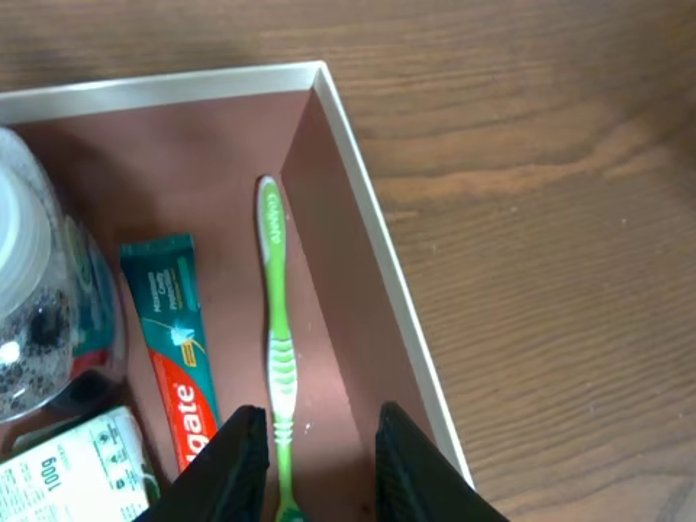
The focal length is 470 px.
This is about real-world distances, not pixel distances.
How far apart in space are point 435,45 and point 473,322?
0.584ft

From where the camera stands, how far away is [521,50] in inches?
12.90

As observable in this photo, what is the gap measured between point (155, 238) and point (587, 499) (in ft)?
0.844

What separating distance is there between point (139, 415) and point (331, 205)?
0.404ft

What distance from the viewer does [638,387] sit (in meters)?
0.282

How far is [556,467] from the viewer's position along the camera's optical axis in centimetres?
25.3

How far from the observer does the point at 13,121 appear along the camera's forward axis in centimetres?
14.0

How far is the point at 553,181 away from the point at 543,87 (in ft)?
0.227

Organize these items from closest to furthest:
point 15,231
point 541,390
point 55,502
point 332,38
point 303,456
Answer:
point 15,231
point 55,502
point 303,456
point 541,390
point 332,38

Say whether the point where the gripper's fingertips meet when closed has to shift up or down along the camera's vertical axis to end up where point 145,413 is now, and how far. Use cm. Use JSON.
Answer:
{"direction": "down", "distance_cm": 3.3}

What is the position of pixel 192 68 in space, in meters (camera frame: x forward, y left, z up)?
(0.252, 0.086, 0.105)

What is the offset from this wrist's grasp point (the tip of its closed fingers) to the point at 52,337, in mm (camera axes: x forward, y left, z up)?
(19, 66, 15)

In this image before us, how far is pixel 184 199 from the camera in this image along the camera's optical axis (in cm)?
22.7

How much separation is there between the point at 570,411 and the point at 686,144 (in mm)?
218

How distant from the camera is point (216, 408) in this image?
0.630 ft

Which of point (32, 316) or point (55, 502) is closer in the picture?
point (32, 316)

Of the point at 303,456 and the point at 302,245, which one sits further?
the point at 302,245

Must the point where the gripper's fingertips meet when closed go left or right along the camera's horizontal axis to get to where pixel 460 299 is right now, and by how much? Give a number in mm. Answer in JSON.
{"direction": "right", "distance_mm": 69}

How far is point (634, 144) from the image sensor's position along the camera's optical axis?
33.4 cm

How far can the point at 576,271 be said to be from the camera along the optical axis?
0.291 metres

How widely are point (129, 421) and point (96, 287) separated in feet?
0.196

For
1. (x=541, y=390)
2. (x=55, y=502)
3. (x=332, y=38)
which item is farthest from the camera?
(x=332, y=38)

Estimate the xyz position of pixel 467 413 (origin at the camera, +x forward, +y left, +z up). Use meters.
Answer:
(0.246, -0.061, -0.078)

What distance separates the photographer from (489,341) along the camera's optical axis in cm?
26.1

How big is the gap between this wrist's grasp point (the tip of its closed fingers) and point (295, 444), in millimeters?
131

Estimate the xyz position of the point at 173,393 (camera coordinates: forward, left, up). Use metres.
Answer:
(0.188, 0.072, -0.054)

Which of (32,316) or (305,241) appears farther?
(305,241)
